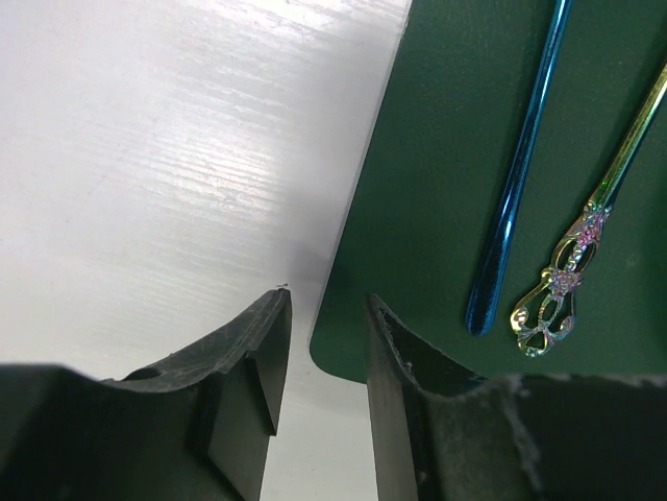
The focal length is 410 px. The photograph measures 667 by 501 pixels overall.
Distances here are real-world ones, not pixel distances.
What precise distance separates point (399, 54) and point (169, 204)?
9.3 cm

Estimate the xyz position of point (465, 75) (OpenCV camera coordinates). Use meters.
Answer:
(0.039, -0.055, 0.124)

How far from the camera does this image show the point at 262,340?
9.5 centimetres

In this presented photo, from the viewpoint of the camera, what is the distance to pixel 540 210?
141mm

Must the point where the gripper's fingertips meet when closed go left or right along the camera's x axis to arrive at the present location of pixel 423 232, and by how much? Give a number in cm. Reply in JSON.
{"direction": "right", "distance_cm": 3.5}

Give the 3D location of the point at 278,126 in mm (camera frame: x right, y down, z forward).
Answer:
(-19, -42, 133)

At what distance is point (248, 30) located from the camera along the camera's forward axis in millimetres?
121

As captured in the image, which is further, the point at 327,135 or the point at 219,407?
the point at 327,135

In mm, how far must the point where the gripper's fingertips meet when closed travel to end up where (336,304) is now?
12

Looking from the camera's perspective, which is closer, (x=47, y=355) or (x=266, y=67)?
(x=266, y=67)

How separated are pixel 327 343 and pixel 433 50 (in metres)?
0.113

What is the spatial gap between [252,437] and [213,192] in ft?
0.284

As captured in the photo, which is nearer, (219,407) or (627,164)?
(219,407)

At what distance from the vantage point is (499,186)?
0.138m

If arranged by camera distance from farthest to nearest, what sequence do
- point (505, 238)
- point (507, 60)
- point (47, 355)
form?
point (47, 355), point (505, 238), point (507, 60)

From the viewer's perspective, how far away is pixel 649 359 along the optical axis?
16.4cm

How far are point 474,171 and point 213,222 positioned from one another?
9.3 centimetres

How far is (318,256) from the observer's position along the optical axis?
0.152 m

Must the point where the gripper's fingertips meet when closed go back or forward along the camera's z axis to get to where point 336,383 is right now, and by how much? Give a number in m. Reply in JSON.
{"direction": "forward", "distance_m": 0.027}

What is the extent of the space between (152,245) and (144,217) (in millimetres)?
11

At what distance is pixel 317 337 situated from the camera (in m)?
0.167

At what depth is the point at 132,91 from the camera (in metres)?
0.130

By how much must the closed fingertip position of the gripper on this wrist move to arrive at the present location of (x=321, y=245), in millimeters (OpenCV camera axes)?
(-1, -19, 1)

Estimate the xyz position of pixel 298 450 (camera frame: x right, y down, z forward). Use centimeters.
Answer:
(-1.9, 9.4, 19.5)

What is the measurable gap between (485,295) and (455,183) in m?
0.045

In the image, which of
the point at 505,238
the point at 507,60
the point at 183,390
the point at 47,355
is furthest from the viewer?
the point at 47,355

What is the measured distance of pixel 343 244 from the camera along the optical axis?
150 mm
